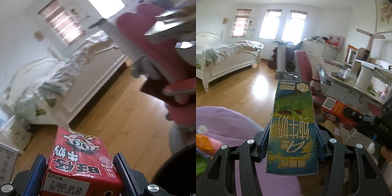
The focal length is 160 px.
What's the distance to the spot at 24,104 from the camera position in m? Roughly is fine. 2.8
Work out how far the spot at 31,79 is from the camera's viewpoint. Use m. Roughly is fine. 3.7
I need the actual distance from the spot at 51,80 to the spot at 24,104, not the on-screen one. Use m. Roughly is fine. 1.3
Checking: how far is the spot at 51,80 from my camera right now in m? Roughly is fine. 1.9
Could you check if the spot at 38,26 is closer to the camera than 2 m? No
